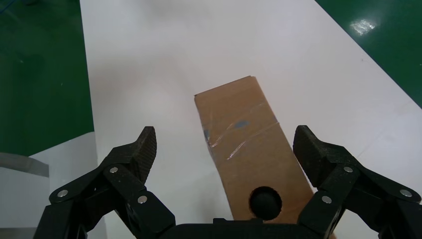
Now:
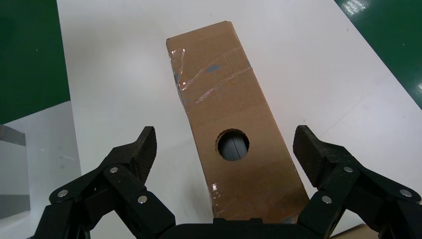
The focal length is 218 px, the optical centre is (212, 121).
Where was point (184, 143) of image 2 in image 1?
[204, 179]
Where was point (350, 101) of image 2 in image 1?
[372, 133]
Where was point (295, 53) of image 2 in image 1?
[311, 85]
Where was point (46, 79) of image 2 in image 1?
[69, 111]
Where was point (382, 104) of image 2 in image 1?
[408, 135]
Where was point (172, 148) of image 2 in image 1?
[193, 185]
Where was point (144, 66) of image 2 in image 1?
[164, 103]
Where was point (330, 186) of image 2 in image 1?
on the gripper
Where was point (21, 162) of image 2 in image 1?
[43, 193]
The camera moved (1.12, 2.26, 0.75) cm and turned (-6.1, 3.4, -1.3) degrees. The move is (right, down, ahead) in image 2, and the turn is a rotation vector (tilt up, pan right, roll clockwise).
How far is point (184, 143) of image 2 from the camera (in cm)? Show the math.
In image 1: (204, 179)
Lens distortion: small
Without the rotation = (204, 179) rotated by (6.1, -3.4, 1.3) degrees = (190, 155)
Shift in y = 155 - 143 = 12 px
Pixels from centre = 155 - 121 = 34 px
Depth = (focal length * move down - pixels from centre * move ahead) / shift = (218 * 2.26 - 34 * 0.75) / 12 = (492.68 - 25.5) / 12 = 467.18 / 12 = 38.9 cm
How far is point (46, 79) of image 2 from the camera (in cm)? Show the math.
In image 1: (69, 111)
Lens distortion: small
Without the rotation = (69, 111) rotated by (6.1, -3.4, 1.3) degrees = (48, 83)
Shift in y = 83 - 79 = 4 px, too small to triangulate
Depth by eye: about 124.5 cm
